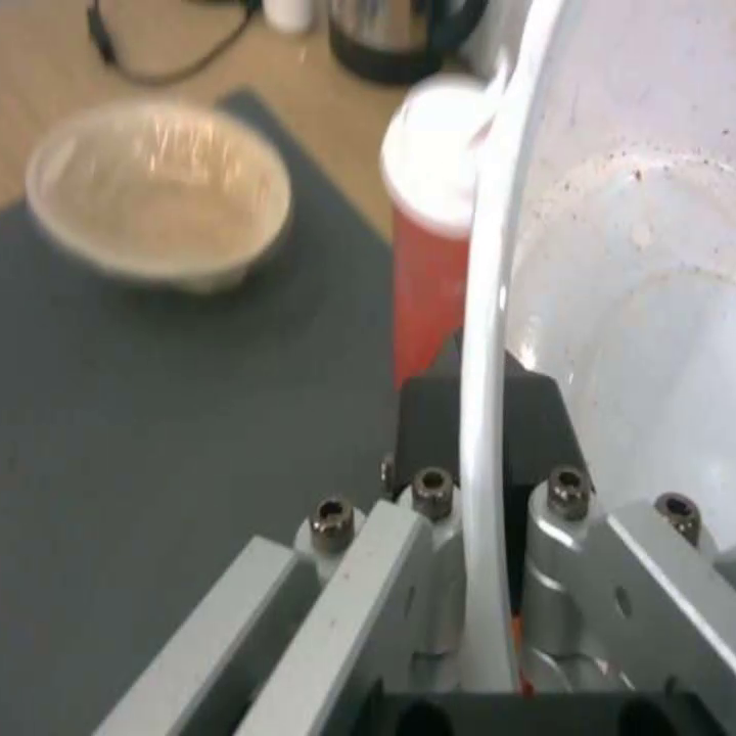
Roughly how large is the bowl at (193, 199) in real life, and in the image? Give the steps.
Actual size ~ 21.4 cm
Endpoints: (27, 166), (289, 218)
Size in the image = sqrt((289 - 27)**2 + (218 - 166)**2) = 267 px
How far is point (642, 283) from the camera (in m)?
0.18
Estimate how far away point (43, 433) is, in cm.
37.3
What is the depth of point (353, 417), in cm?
41.1
